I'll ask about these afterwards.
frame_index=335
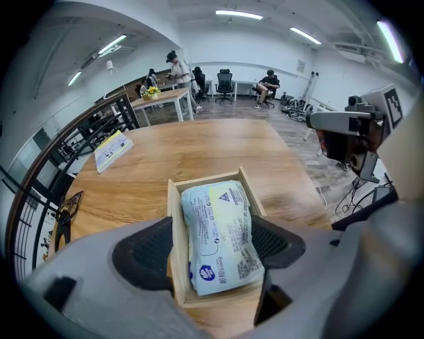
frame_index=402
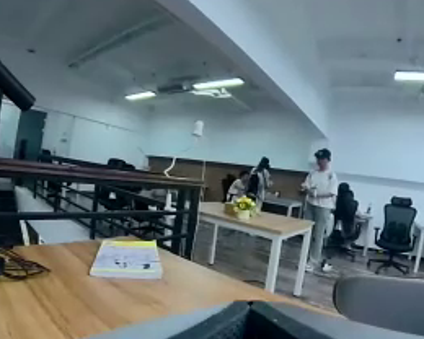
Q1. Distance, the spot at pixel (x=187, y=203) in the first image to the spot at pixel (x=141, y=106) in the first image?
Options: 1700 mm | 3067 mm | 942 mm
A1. 1700 mm

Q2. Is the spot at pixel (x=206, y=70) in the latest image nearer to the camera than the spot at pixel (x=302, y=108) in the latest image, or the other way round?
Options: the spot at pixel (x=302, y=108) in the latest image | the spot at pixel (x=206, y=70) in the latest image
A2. the spot at pixel (x=302, y=108) in the latest image

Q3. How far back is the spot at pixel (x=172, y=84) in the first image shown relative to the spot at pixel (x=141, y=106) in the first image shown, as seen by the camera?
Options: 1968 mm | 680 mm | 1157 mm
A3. 1968 mm

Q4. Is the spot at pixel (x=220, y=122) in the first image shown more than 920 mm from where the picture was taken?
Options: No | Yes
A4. No

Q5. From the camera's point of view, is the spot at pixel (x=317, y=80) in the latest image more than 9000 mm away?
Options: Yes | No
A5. No

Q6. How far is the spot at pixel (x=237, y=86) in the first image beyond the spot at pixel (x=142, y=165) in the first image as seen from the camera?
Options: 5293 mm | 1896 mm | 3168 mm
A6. 3168 mm

